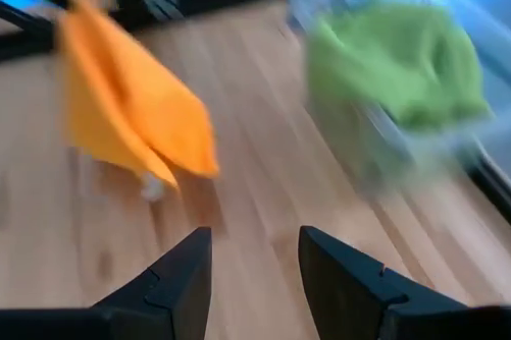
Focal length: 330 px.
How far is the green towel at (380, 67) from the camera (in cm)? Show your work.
Physical size ≈ 17.2 cm
Edge pixels: (308, 67), (479, 67)
Size in pixels = 479 - 308 = 171 px
Distance = focal length * physical size / size in pixels = 330 * 17.2 / 171 = 33.2 cm
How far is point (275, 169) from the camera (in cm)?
44.9
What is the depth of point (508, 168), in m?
0.416
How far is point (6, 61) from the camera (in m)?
0.607
